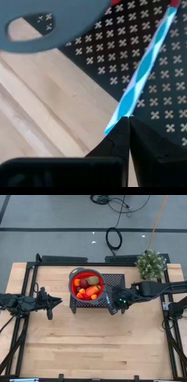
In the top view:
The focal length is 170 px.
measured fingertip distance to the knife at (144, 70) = 0.057 m
